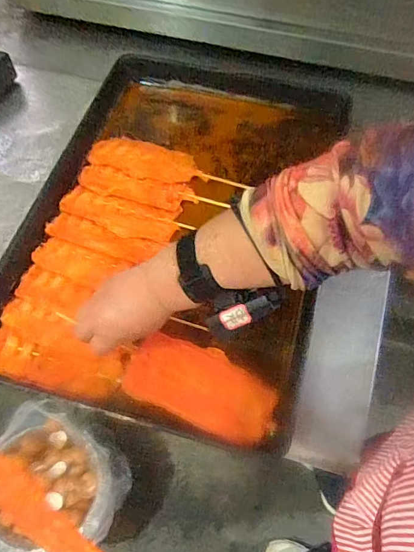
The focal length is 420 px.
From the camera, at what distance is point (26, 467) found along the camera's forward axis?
2.855ft

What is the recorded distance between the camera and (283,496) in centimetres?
109.4

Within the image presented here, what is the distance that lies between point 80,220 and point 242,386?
0.334m

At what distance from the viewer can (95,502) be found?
33.27 inches

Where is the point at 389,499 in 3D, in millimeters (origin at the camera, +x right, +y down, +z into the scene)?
(155, 190, 337)

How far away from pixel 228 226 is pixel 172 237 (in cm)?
25.9

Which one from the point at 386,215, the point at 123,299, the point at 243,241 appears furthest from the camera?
the point at 123,299

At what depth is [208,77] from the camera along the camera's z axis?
2.509 feet

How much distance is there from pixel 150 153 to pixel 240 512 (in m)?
0.941

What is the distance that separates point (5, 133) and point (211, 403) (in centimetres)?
59.3

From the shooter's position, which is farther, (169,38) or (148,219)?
(169,38)

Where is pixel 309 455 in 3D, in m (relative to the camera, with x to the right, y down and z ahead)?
(0.120, 0.211, 0.470)

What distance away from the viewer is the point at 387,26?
0.803 metres

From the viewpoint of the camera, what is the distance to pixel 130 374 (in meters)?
0.467

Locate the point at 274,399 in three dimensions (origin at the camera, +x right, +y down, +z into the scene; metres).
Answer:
(0.081, 0.148, 0.484)

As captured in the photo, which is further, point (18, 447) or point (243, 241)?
point (18, 447)

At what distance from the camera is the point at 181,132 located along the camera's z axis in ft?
2.385

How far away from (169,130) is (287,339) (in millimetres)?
416

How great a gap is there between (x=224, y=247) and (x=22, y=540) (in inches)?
33.09

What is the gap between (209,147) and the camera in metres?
0.719

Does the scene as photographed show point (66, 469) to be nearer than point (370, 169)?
No

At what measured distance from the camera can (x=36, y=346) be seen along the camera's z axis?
1.667 feet

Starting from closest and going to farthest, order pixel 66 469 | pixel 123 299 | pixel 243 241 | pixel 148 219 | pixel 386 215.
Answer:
pixel 386 215
pixel 243 241
pixel 123 299
pixel 148 219
pixel 66 469
